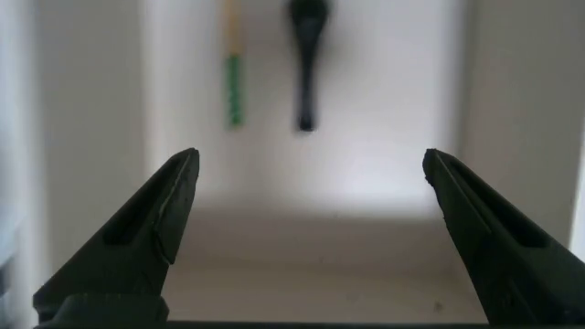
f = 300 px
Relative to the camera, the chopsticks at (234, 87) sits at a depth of 31.4cm.
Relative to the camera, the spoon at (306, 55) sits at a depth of 29.9cm.
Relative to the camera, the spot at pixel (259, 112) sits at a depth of 32.0cm.
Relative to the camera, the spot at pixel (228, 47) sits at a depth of 31.0cm.
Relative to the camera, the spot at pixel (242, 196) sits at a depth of 33.3cm.
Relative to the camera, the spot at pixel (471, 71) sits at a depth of 29.3cm.
